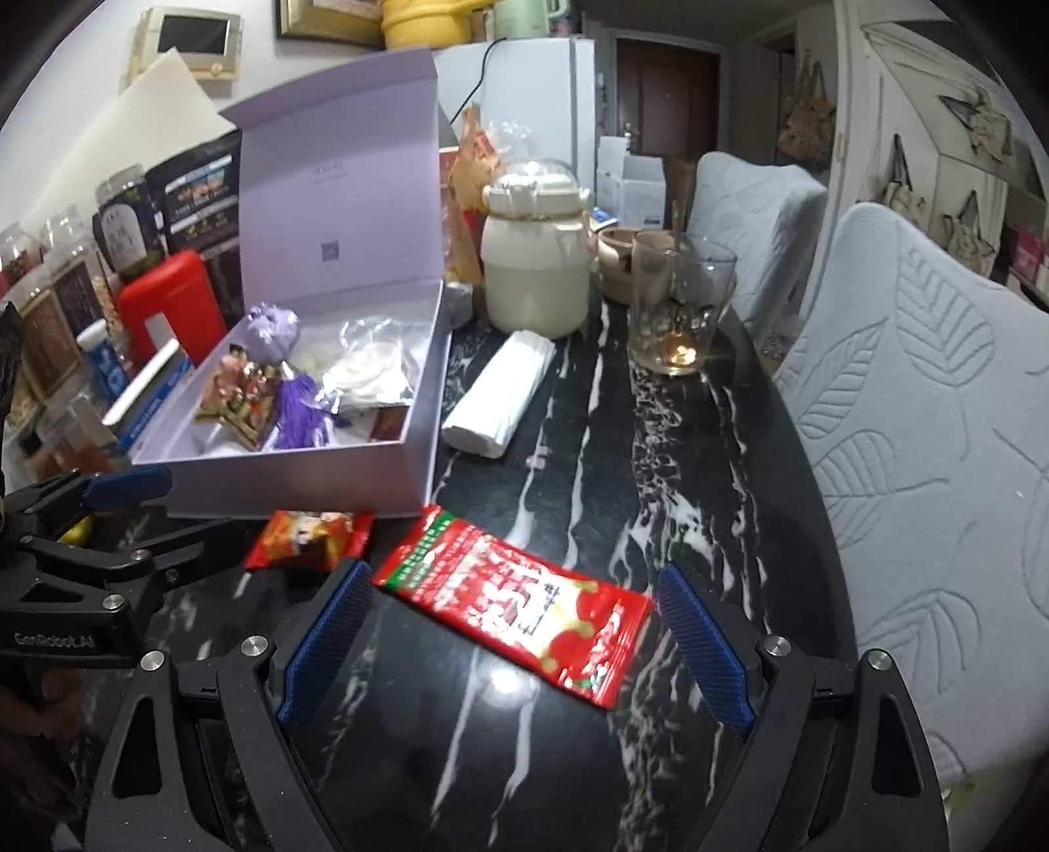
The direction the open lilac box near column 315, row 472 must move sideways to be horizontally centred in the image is right.
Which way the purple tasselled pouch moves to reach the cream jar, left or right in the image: right.
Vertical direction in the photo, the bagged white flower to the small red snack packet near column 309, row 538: down.
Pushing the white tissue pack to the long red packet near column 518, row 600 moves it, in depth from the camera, closer
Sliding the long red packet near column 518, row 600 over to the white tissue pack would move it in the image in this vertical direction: up.
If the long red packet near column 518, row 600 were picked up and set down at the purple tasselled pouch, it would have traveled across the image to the left.
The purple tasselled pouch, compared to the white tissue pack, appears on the left side in the image.
